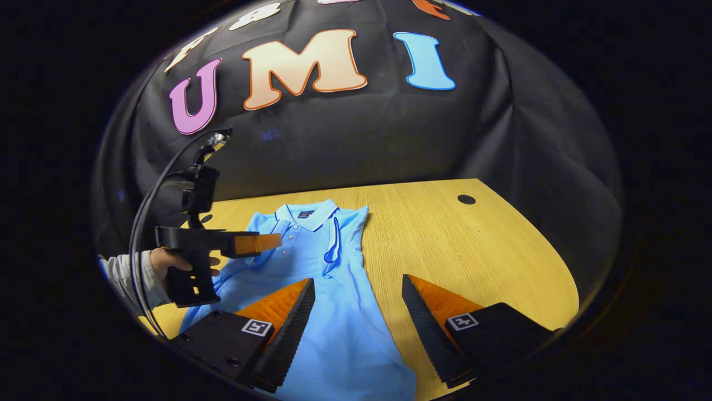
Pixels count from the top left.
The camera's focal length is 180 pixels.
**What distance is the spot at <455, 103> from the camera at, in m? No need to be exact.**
I'd say 0.41 meters.

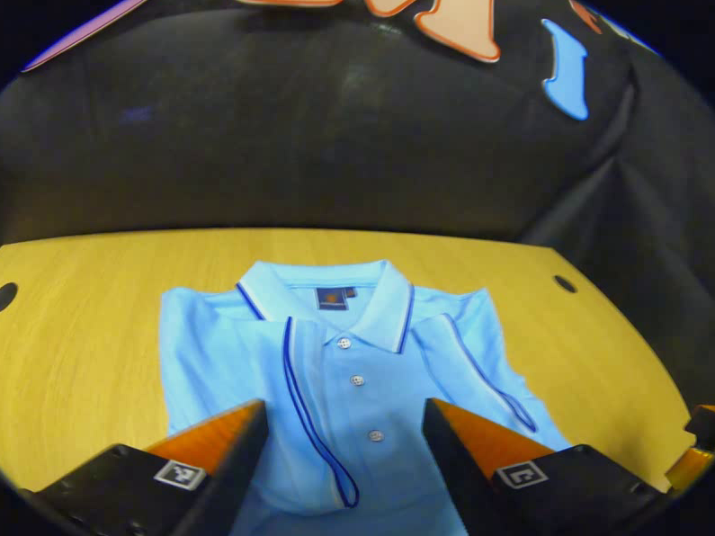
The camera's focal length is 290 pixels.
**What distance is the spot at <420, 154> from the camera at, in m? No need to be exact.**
I'd say 0.32 meters.

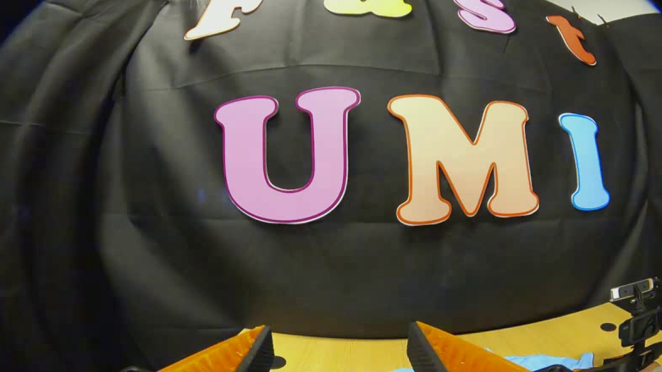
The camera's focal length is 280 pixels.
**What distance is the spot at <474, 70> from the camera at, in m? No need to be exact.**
I'd say 0.53 meters.

